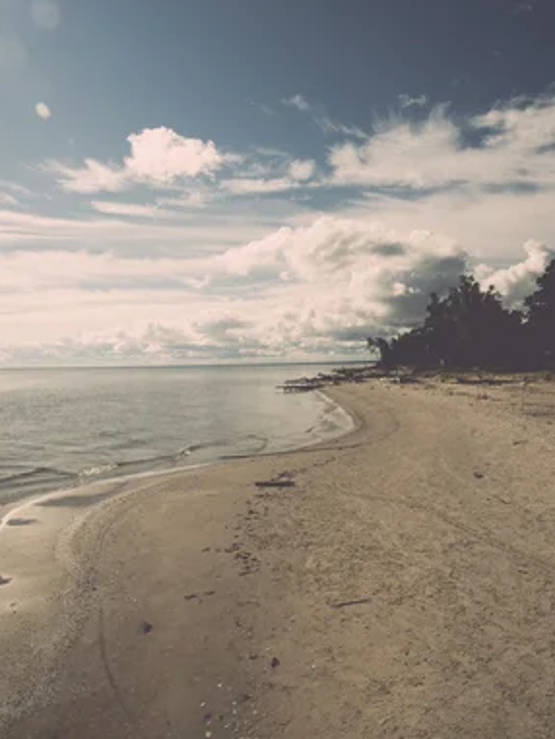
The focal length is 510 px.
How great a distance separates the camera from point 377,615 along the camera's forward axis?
9303 mm

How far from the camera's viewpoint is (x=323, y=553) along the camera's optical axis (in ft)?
41.0

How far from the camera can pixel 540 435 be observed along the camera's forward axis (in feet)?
86.0

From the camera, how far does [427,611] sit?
9277 mm

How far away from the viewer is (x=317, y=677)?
7.73 m

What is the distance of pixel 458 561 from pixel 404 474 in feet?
29.6

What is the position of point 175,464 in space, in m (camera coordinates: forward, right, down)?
(26.79, -5.35, 4.79)

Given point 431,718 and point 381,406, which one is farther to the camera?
point 381,406

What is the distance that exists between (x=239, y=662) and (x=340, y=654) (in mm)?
1524

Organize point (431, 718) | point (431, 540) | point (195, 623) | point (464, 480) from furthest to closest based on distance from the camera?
point (464, 480) → point (431, 540) → point (195, 623) → point (431, 718)

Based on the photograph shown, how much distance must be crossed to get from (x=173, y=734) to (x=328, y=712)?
194 cm

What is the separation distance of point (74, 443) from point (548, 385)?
48544 millimetres

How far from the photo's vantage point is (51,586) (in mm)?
11739

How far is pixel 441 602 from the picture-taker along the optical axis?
9.61 metres

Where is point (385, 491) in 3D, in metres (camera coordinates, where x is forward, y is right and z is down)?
(17.94, 3.54, 3.99)

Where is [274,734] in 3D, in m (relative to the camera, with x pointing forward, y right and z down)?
(6.72, -0.07, 4.31)

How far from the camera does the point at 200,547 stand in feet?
44.4

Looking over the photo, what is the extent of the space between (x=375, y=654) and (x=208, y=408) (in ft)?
185

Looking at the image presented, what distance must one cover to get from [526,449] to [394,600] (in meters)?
15.9

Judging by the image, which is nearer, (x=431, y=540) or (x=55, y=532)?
(x=431, y=540)

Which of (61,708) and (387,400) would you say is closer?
(61,708)

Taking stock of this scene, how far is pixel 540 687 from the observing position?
713 centimetres

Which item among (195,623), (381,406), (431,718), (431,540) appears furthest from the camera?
(381,406)
